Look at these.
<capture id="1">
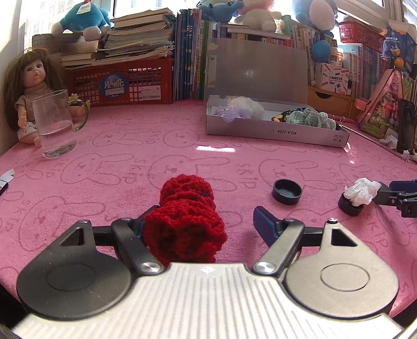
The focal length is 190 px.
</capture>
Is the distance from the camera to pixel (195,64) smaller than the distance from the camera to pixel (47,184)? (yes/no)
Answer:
No.
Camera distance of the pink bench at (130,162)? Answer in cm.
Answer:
About 25.1 cm.
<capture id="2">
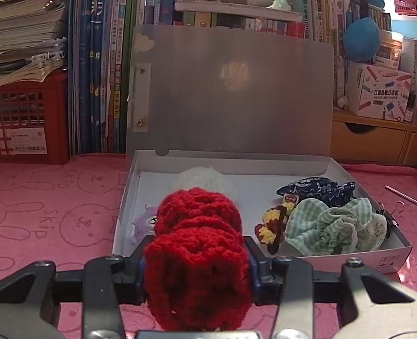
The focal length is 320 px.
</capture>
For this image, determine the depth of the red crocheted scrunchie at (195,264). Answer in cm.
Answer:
About 10.5 cm.
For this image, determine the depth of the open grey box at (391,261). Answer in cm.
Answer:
About 28.2 cm.
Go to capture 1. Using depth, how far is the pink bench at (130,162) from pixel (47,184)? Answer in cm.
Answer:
About 12.7 cm.
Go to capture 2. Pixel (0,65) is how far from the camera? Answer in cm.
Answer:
About 34.5 cm.
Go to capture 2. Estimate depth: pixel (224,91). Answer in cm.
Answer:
About 46.2 cm.
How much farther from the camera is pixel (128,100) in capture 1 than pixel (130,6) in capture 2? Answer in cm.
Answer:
12.9 cm.
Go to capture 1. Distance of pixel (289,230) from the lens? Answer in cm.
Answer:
About 8.8 cm.
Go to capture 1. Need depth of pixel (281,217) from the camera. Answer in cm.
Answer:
About 17.6 cm.
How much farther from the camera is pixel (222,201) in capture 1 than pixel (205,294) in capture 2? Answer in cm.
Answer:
9.0 cm.
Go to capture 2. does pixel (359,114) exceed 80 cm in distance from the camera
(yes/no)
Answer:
No.
